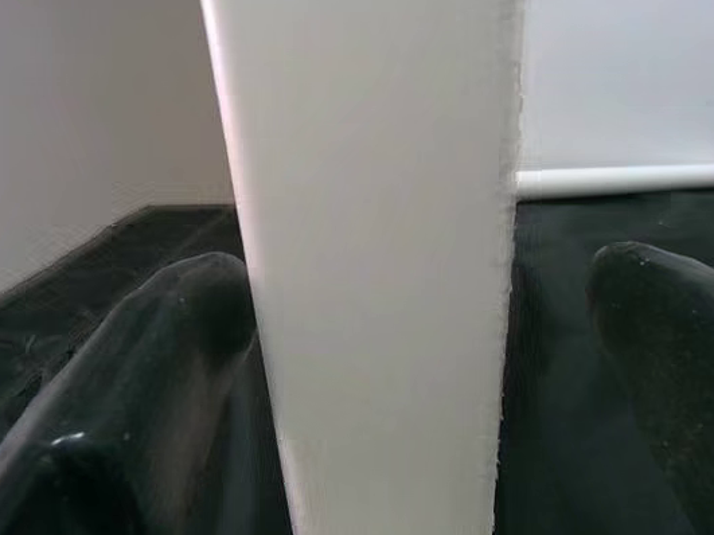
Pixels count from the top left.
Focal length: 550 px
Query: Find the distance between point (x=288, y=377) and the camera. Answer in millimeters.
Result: The depth is 90 mm.
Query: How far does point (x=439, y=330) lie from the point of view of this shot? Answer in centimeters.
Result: The camera is 8.5 cm from point (x=439, y=330).
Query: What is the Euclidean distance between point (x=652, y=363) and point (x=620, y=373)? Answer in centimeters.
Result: It's about 1.0 cm.
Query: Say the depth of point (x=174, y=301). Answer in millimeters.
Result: I'd say 75 mm.
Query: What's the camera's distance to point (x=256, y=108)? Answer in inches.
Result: Maybe 2.8 in.
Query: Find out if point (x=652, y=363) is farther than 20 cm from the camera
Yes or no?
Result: no
